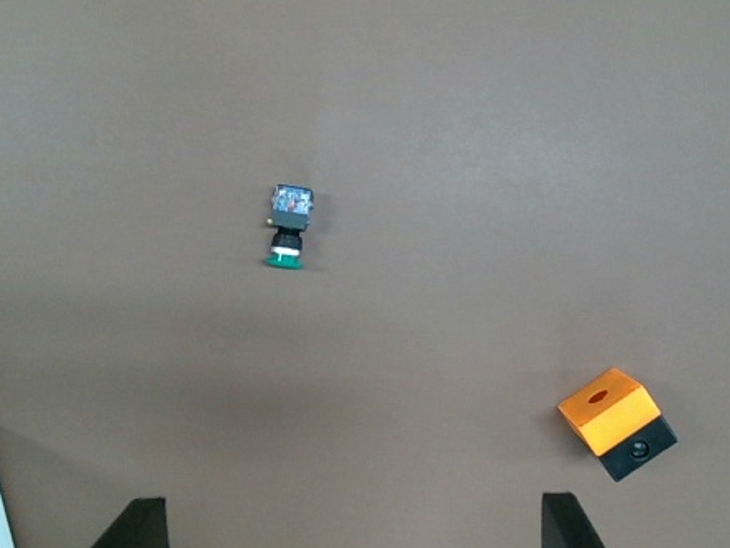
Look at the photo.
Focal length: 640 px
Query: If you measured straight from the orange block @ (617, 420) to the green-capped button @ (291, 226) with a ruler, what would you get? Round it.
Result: Approximately 14 inches
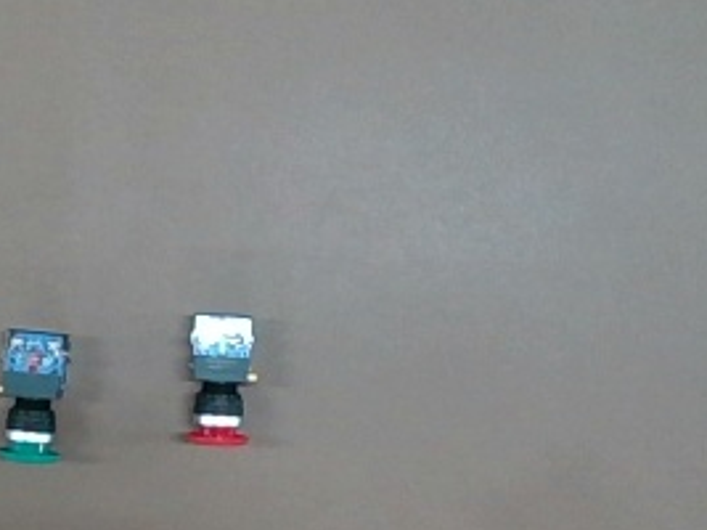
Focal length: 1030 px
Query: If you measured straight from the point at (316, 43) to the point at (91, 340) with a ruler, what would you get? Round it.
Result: Approximately 9 inches
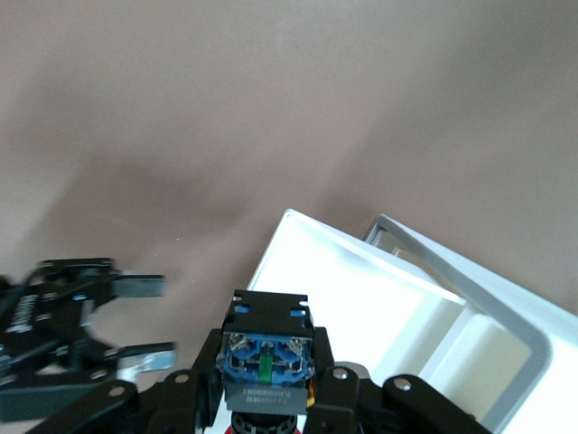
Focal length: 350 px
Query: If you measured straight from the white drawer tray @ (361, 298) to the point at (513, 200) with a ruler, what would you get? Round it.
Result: Approximately 11 inches
